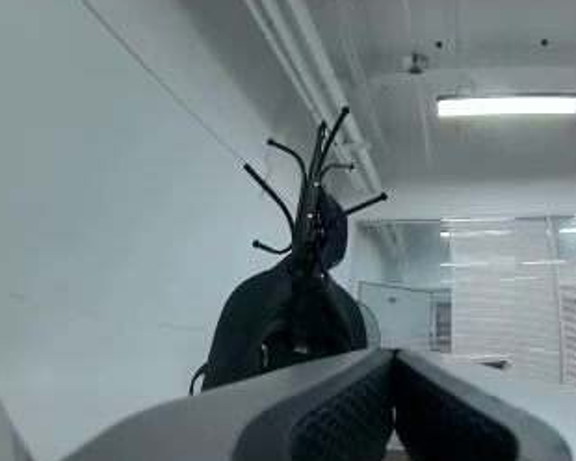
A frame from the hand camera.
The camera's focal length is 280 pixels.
Measure the spot at (x=242, y=49) to the distant backpack @ (x=277, y=320), straight line.
A. 928 cm
B. 429 cm
C. 199 cm
C
Could you estimate how much farther the spot at (x=374, y=179) is from the camera than the spot at (x=506, y=329)?
A. 84 cm
B. 130 cm
C. 201 cm
A
i need the depth for the spot at (x=242, y=49)
A. 314 cm
B. 186 cm
B
How far from the spot at (x=374, y=179) is the spot at (x=184, y=99)?
A. 404 cm
B. 197 cm
B
Which sits in front relative to the camera, the distant backpack @ (x=277, y=320) or the spot at (x=155, y=142)?
A. the spot at (x=155, y=142)
B. the distant backpack @ (x=277, y=320)
B
Does the spot at (x=184, y=99) lie beyond 300 cm of the camera?
A. No
B. Yes
A
For the log: distance between the spot at (x=155, y=142) and the spot at (x=506, y=329)?
A. 761 cm
B. 185 cm
C. 475 cm
D. 297 cm
D
Checking: how far is the spot at (x=554, y=203) from my camera right now?
A. 137 cm
B. 197 cm
B
